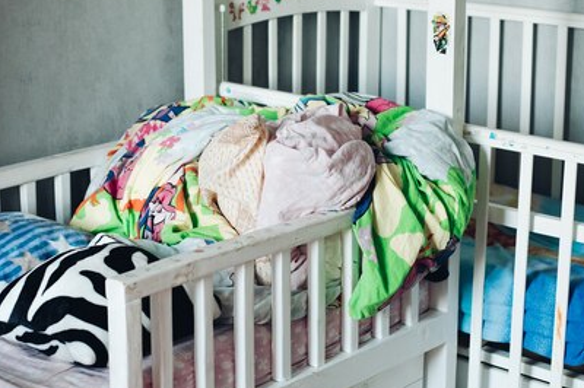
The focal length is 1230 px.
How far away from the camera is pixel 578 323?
2.48 m

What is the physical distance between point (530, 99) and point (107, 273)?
5.01 feet

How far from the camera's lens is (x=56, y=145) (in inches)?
107

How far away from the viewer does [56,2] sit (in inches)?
104

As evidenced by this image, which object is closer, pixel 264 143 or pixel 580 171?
pixel 264 143

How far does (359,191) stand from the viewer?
2.25 m

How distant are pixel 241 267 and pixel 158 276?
210 mm

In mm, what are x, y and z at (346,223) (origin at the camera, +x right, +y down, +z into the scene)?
(101, 55, 2264)

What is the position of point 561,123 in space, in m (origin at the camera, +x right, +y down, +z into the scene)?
(0.69, -0.18, 3.14)

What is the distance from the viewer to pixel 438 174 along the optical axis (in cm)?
231

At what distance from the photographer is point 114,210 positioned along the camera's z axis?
252cm

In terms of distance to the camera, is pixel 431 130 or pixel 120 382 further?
pixel 431 130

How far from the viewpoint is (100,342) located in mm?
1985

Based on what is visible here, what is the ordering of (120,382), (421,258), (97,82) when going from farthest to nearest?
(97,82) → (421,258) → (120,382)

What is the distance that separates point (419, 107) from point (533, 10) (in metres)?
0.47

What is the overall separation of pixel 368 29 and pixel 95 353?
5.47ft

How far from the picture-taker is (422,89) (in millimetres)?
3422

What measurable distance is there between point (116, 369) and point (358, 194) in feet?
1.91

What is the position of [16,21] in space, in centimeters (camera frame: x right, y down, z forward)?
(-58, -36, 258)

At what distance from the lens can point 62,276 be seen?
205cm

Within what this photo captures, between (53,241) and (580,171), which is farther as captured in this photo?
(580,171)

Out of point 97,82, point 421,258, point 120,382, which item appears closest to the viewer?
point 120,382

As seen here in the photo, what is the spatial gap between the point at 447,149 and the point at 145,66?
2.78ft
